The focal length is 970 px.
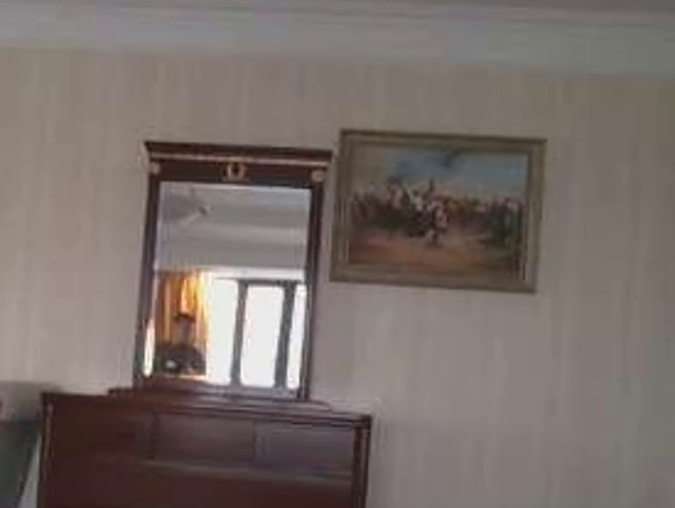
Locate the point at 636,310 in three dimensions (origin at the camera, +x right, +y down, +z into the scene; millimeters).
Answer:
(1099, 214, 3668)

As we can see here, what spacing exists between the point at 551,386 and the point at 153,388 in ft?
4.86

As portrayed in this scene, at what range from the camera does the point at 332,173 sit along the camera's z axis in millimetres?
3723

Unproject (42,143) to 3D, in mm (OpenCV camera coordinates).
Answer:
(-1146, -429, 3731)

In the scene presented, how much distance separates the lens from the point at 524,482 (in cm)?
357.5

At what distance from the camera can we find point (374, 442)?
3590 mm

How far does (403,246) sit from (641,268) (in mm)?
880

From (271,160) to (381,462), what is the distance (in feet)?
3.93

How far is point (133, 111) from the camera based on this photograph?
3754mm

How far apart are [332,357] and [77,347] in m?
0.98

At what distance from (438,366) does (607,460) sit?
2.312 ft

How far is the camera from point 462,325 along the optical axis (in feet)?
12.00

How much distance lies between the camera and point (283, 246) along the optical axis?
3.66 meters

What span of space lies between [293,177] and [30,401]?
1284mm

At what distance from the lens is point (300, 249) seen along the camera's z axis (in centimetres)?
366.2

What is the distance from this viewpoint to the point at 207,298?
363.3 centimetres

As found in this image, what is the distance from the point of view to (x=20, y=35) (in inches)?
148.87

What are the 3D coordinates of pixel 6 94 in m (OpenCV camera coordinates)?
(-1.295, -0.623, 3.754)
